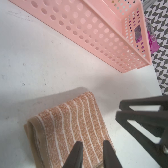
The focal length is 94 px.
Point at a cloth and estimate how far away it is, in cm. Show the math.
Location: (70, 125)
Endpoints: (32, 151), (104, 124)
Span in the image = √((104 − 32)² + (151 − 124)²) = 77 px
Physical span ≈ 13.3 cm
Distance from the camera = focal length × physical span ÷ span in the image = 94 × 13.3 ÷ 77 = 16.2 cm
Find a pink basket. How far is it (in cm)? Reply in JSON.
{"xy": [89, 33], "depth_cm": 19.3}
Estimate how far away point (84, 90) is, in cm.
20.6
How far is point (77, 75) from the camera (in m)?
0.20
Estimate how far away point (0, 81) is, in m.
0.12
